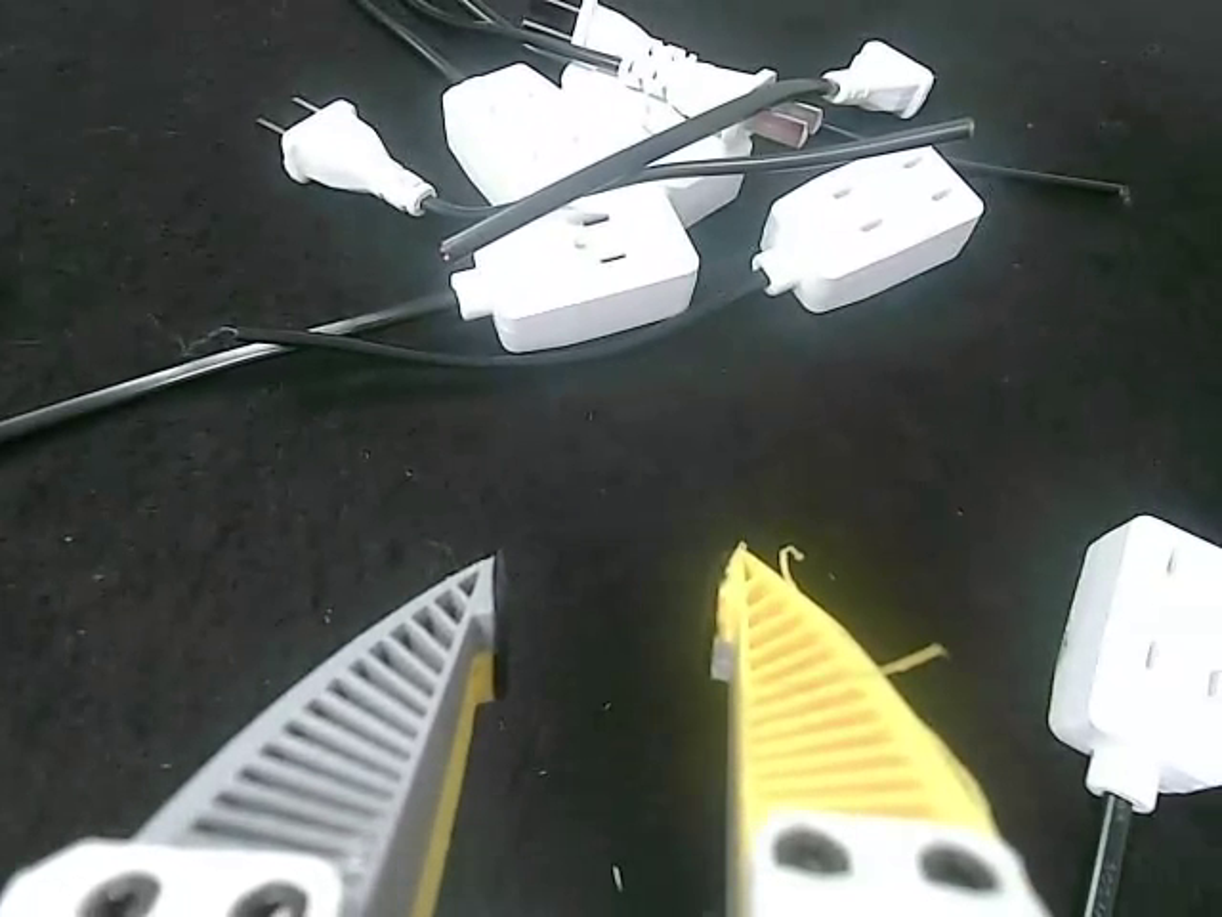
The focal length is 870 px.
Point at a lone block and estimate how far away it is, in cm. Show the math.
Pixel: (1154, 660)
Opposite edges: (1135, 516), (1135, 810)
Apparent span = 810 - 516 = 294 px
Real span ~ 5.7 cm
Distance from the camera = focal length * real span / apparent span = 870 * 5.7 / 294 = 16.9 cm
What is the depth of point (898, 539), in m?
0.19
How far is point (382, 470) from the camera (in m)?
0.19
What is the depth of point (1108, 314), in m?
0.23
